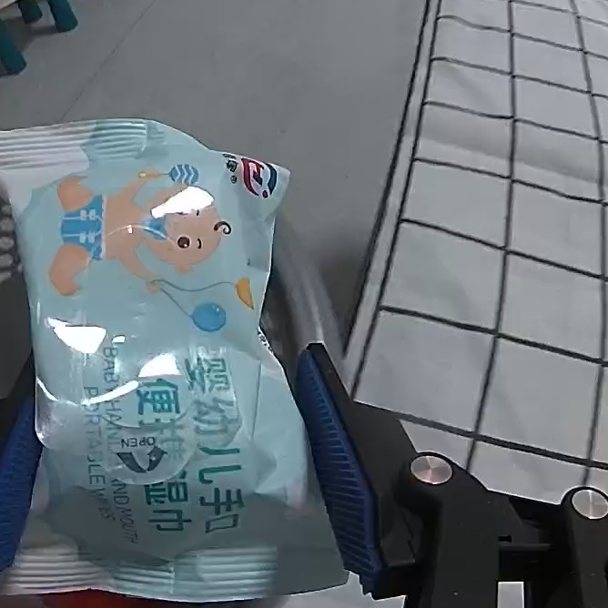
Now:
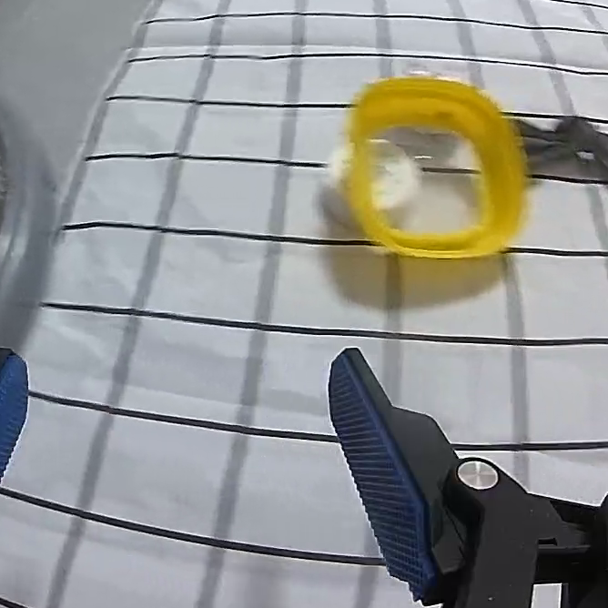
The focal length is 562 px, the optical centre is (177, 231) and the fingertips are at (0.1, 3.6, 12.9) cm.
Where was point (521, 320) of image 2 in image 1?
out of view
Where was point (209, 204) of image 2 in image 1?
[527, 408]
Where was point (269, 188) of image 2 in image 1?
[590, 397]
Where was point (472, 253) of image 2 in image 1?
out of view
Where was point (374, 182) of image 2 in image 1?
out of view
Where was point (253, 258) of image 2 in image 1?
[569, 486]
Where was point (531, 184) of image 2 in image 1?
out of view
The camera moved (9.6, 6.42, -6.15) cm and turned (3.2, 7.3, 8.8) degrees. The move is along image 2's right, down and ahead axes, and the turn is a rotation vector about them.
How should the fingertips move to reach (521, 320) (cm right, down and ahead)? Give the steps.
Match in image 1: out of view, so can't triangulate
Depth by eye ≈ 17.2 cm
Right of the camera ≈ 12.3 cm
Down from the camera ≈ 3.2 cm
Offset = (right, down, depth) - fingertips = (12.3, 3.2, 17.2) - (0.1, 3.6, 12.9) = (12.2, -0.4, 4.3) cm
If I closed now, would that point be between the fingertips? no
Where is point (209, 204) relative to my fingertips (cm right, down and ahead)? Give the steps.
Match in image 1: (527, 408)
Lens distortion: too large to triangulate
Depth by eye ≈ 23.3 cm
Right of the camera = (x - centre x) × depth / focal length = (209 - 177) × 23.3 / 562 = 1.3 cm
Down from the camera = (y - centre y) × depth / focal length = (204 - 231) × 23.3 / 562 = -1.1 cm
Offset = (right, down, depth) - fingertips = (1.3, -1.1, 23.3) - (0.1, 3.6, 12.9) = (1.2, -4.7, 10.4) cm
If I closed now, would that point be between the fingertips? no
